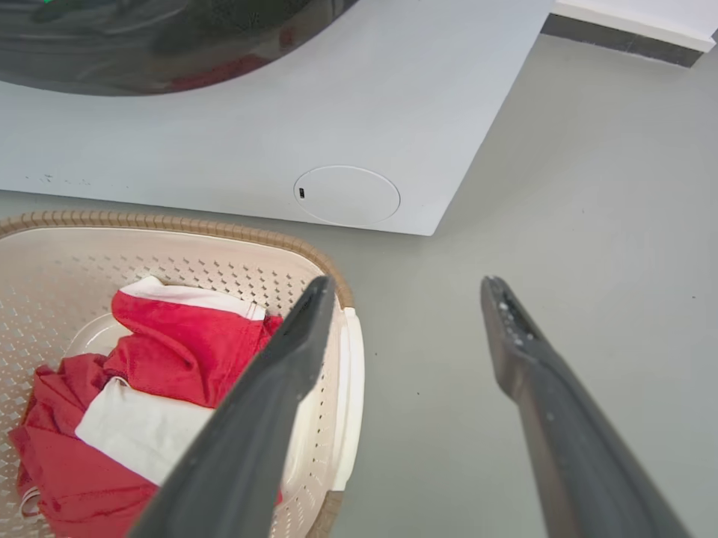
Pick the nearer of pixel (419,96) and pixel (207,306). pixel (419,96)
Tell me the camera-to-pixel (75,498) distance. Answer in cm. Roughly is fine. 30 cm
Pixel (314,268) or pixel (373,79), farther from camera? pixel (314,268)
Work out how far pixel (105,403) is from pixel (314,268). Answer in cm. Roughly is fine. 20 cm
